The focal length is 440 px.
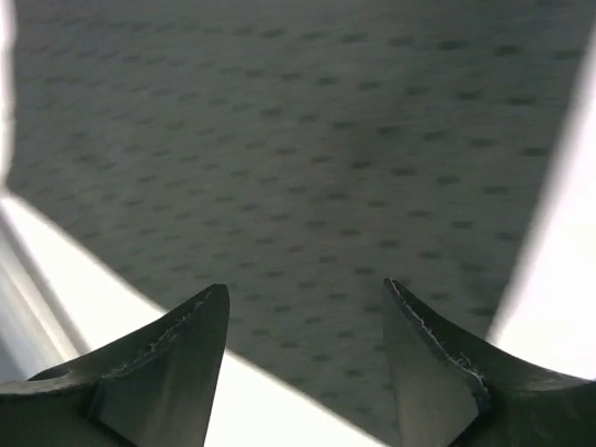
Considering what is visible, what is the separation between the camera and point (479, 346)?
8.7 centimetres

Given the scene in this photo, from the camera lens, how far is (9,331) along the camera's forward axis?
478 millimetres

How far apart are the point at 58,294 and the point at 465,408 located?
439 mm

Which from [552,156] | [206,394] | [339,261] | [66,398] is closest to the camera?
[66,398]

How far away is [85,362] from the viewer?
8.4cm

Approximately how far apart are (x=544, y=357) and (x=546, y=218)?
68 millimetres

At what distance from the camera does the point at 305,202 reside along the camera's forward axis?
257 mm

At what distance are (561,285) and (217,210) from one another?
19.9 centimetres

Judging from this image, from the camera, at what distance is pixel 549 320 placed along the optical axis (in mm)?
193

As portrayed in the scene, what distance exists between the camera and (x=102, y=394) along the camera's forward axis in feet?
0.212

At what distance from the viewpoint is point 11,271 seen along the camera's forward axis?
1.510 feet

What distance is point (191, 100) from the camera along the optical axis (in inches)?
11.02

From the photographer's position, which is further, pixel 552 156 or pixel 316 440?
pixel 316 440

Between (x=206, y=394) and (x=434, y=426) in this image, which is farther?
(x=206, y=394)

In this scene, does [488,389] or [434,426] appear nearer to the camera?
[488,389]

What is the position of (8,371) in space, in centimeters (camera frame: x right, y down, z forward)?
(-31.2, 16.0, 47.4)

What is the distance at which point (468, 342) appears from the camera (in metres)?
0.089

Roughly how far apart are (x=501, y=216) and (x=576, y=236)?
0.032 meters

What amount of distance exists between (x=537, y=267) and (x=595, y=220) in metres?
0.031

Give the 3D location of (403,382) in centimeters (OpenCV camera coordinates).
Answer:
(2.7, 4.1, 10.8)

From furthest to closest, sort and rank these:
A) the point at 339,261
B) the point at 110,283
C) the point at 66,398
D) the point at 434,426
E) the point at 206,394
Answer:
the point at 110,283, the point at 339,261, the point at 206,394, the point at 434,426, the point at 66,398

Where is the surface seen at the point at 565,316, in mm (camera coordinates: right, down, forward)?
(122, 42, 189)

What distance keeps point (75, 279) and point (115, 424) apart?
37.0cm
